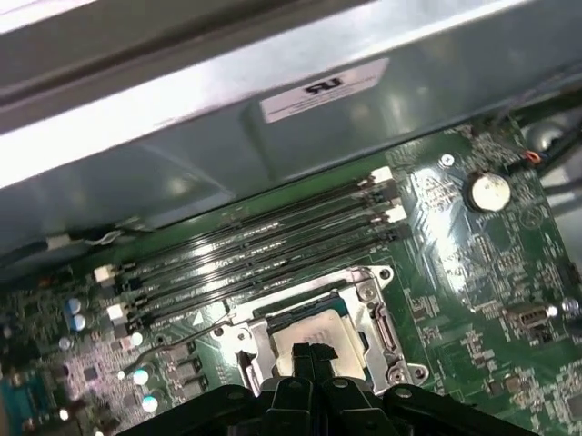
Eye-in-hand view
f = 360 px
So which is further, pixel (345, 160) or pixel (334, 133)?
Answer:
pixel (345, 160)
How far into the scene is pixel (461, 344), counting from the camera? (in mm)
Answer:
191 millimeters
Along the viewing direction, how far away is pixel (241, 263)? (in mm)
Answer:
192 millimeters
